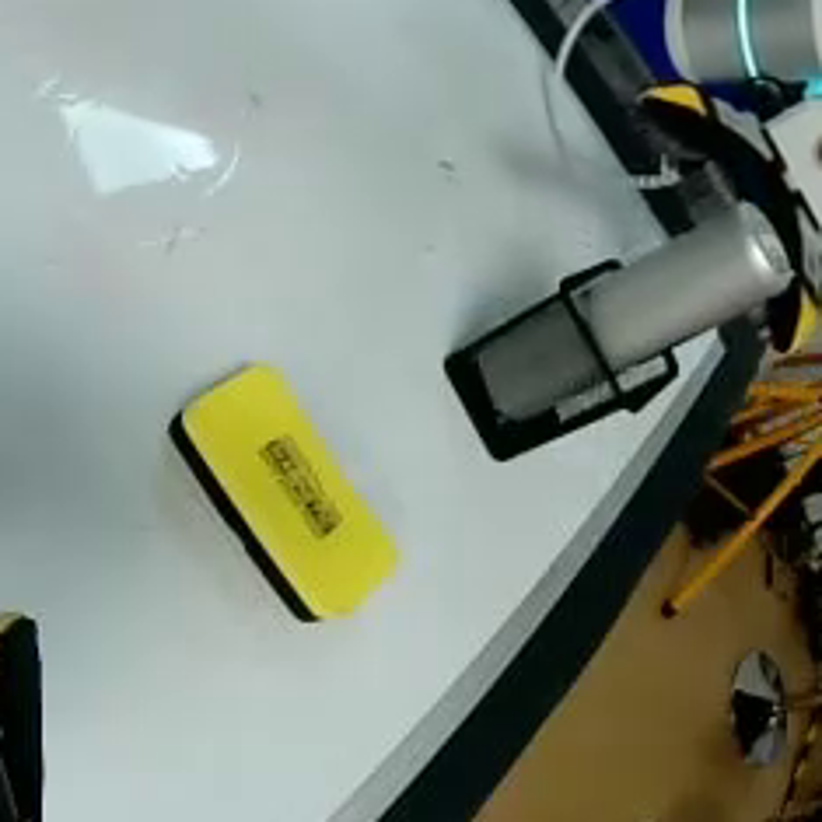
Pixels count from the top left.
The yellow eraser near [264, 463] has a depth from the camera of 295mm.
